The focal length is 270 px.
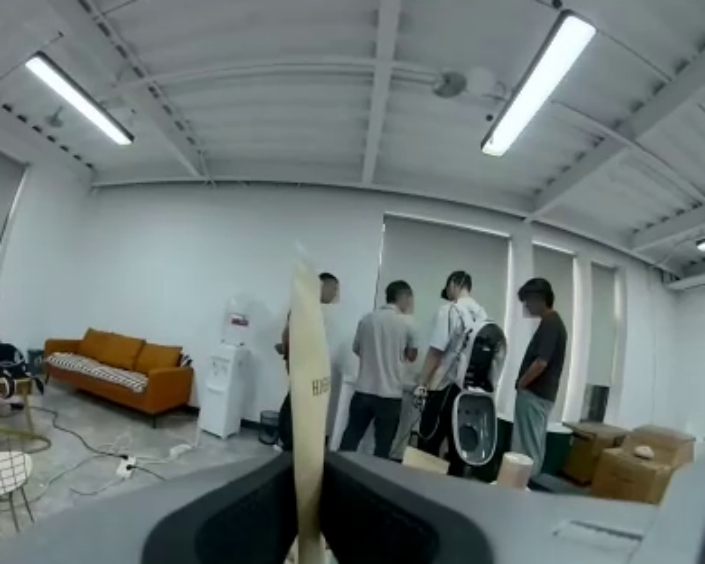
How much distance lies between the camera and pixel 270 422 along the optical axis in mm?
2264

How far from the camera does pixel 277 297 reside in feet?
9.277

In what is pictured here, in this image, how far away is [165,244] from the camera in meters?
2.878

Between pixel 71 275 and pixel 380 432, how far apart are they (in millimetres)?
4394

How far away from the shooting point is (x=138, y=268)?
277.8cm

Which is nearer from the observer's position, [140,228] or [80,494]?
[80,494]

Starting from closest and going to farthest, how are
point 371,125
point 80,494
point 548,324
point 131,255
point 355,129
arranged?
point 80,494 → point 548,324 → point 371,125 → point 355,129 → point 131,255

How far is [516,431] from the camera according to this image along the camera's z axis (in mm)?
1757

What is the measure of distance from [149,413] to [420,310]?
9.611 feet

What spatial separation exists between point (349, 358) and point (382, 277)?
96.0cm

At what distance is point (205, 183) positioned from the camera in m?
3.112

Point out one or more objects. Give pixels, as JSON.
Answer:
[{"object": "boxed toothbrush", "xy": [310, 443]}]

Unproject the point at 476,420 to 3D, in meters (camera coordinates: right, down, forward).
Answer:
(0.805, 0.841, 1.541)

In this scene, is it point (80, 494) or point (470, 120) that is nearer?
point (80, 494)

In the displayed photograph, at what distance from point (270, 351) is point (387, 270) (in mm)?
1556

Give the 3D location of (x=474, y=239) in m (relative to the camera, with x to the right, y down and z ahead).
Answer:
(1.475, -0.530, 3.268)

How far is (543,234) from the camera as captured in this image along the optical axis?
3.241 meters

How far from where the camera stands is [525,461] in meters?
0.214
